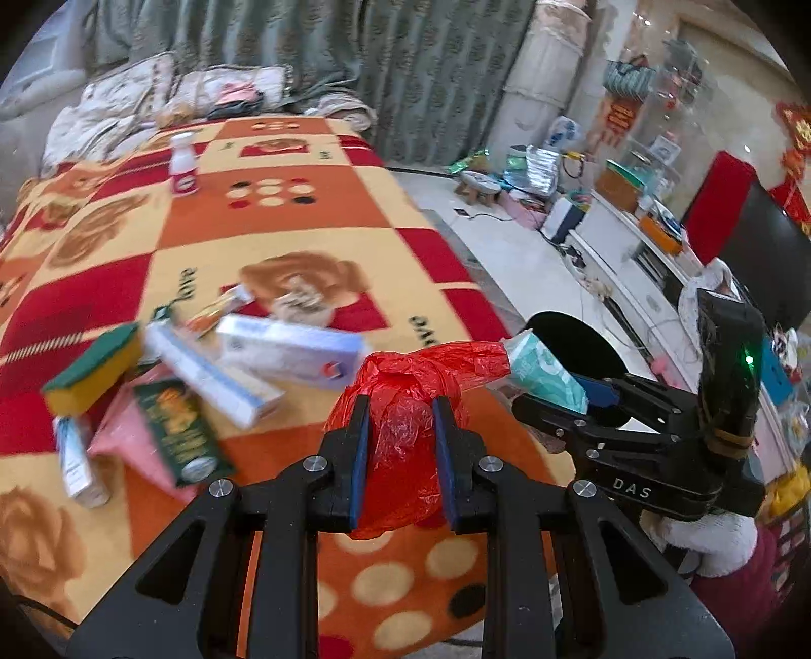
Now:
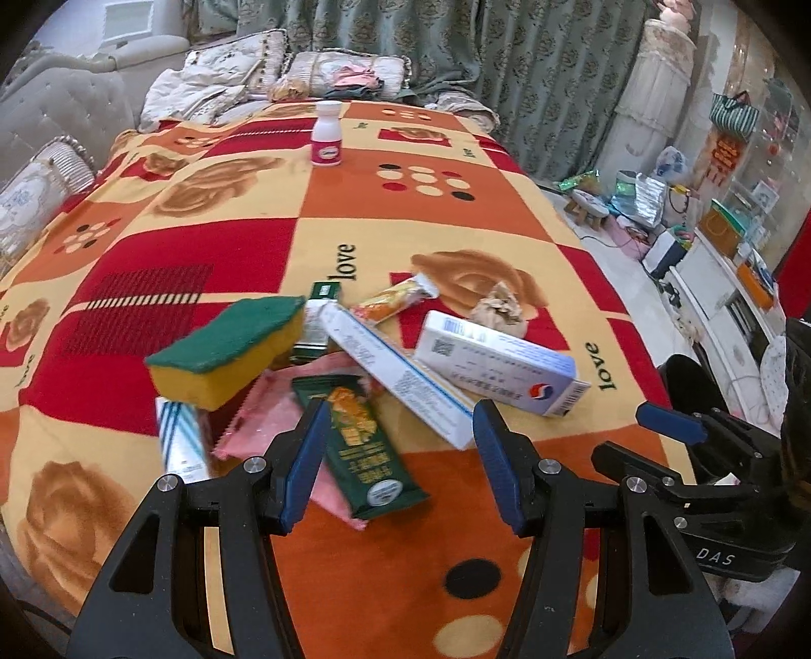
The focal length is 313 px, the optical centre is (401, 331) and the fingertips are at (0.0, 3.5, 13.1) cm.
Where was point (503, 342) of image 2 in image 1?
[286, 331]
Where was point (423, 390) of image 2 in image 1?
[211, 385]
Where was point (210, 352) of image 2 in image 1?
[73, 373]
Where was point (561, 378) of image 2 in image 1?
[343, 354]
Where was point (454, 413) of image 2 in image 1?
[233, 401]
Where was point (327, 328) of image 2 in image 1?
[155, 344]
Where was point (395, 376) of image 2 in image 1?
[193, 375]
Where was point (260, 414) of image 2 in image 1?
[117, 417]
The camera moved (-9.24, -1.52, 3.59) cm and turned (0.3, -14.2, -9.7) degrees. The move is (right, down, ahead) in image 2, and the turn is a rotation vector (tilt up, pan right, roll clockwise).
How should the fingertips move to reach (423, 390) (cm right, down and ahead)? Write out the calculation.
Same point in image 1: (211, 385)
Lens distortion: too large to triangulate
Depth by eye ≈ 16.7 cm
Right of the camera = (x − centre x) × depth / focal length = (423 − 401) × 16.7 / 313 = 1.2 cm
Down from the camera = (y − centre y) × depth / focal length = (390 − 331) × 16.7 / 313 = 3.1 cm
Offset = (right, down, depth) − fingertips = (1.2, 3.1, 16.7) − (0.0, 3.5, 13.1) = (1.2, -0.4, 3.6) cm
Between the fingers? no
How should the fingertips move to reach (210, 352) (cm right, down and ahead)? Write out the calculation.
Same point in image 1: (73, 373)
Lens distortion: too large to triangulate
Depth by eye ≈ 13.3 cm
Right of the camera ≈ -9.3 cm
Down from the camera ≈ 1.0 cm
Offset = (right, down, depth) − fingertips = (-9.3, 1.0, 13.3) − (0.0, 3.5, 13.1) = (-9.3, -2.5, 0.2) cm
Between the fingers? no
